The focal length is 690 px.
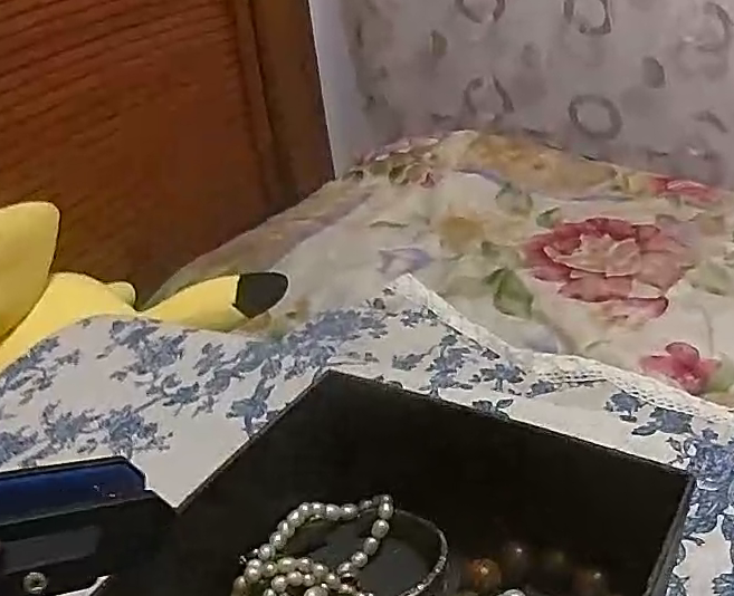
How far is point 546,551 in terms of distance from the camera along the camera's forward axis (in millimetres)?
204

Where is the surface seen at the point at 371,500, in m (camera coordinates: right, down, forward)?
(0.001, 0.074, 0.245)

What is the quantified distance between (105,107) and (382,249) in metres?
0.490

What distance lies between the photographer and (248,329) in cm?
83.1

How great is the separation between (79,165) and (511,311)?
2.169 ft

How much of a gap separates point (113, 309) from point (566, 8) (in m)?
1.632

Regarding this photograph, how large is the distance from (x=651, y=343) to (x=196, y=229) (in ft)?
2.579

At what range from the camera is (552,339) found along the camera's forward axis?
2.695 ft

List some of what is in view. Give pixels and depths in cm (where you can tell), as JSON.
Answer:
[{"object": "silver bangle", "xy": [419, 557]}, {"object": "black open box", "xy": [447, 434], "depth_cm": 21.4}, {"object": "yellow plush toy", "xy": [0, 323], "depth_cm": 59.7}]

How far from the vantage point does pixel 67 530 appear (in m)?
0.134

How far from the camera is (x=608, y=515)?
18.5 cm

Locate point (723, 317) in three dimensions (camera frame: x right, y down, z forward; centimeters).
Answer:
(46.8, 0.9, 82.9)

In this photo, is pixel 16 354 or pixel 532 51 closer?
pixel 16 354

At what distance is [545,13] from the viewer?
1846 millimetres

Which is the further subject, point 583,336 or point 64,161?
point 64,161

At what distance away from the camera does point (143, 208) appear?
108.8 centimetres

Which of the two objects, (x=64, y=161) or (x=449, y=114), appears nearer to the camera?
(x=64, y=161)

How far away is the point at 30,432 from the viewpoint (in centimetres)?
34.3
